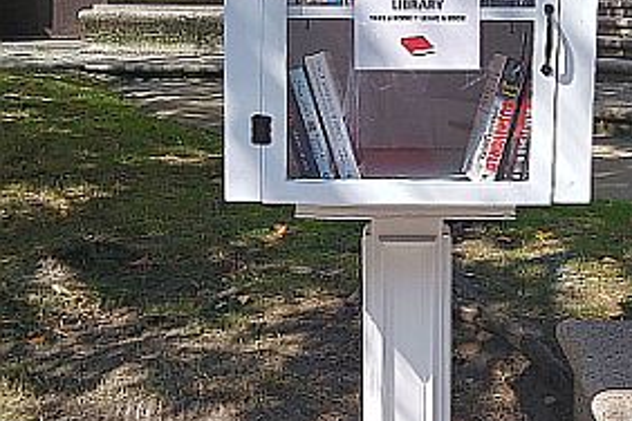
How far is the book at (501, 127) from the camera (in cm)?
276.6
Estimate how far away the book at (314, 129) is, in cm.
273.0
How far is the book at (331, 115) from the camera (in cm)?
274.0
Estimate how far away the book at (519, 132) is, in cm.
275.0
